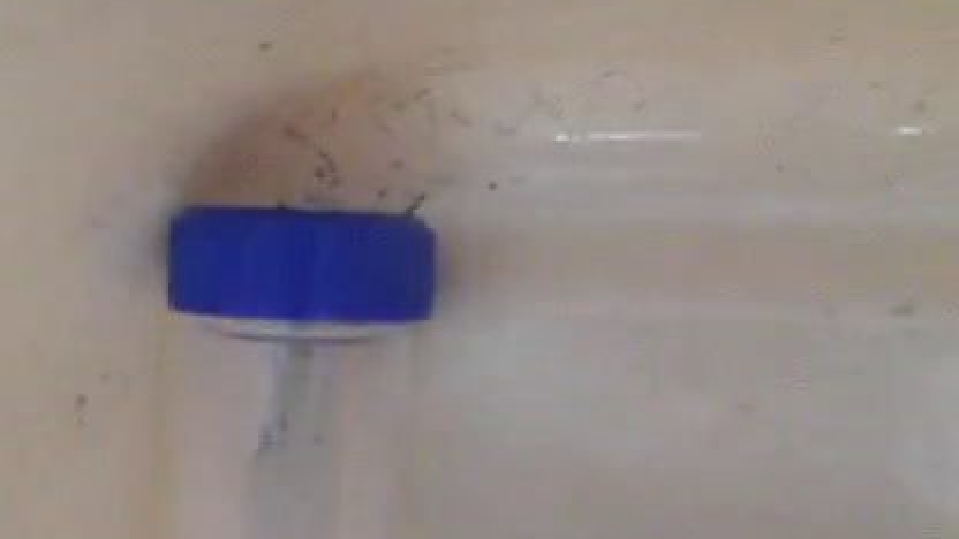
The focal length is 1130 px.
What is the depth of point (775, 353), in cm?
14.5
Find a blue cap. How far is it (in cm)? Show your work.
Location: (300, 263)
Opposite edges: (170, 259), (435, 271)
Size in pixels = √((435 − 170)² + (271 − 259)²) = 265 px
Physical size ≈ 3.3 cm
Distance = focal length × physical size ÷ size in pixels = 1130 × 3.3 ÷ 265 = 14.1 cm
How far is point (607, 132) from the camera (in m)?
0.15
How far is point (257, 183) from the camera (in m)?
0.15
